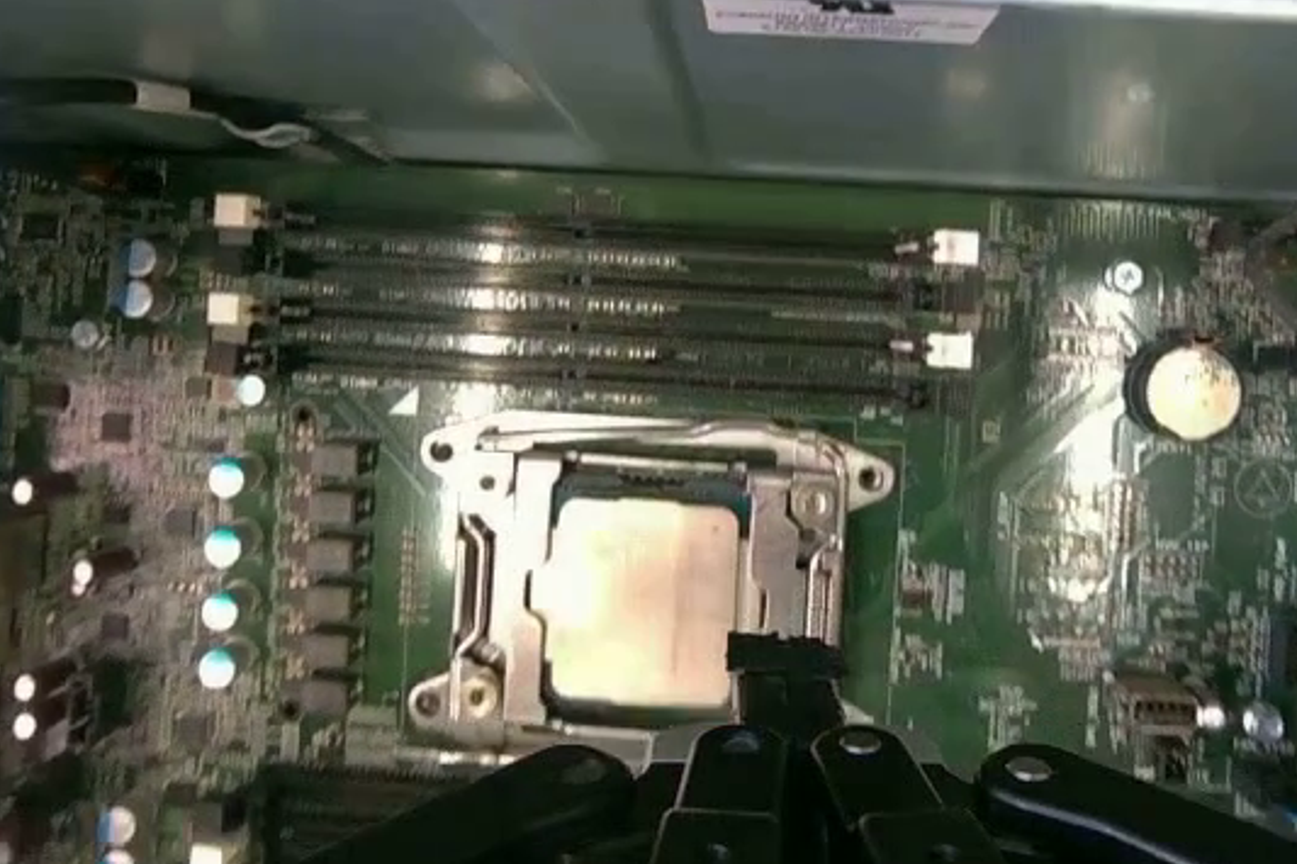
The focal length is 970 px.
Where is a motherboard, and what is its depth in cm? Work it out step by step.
Pixel: (368, 478)
Edge pixels: (633, 178), (633, 758)
Size in the image = 758 - 178 = 580 px
True size ≈ 12.6 cm
Distance from the camera = focal length · true size / size in the image = 970 · 12.6 / 580 = 21.1 cm
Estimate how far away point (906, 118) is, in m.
0.15
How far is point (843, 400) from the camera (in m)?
0.21
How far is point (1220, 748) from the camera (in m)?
0.21
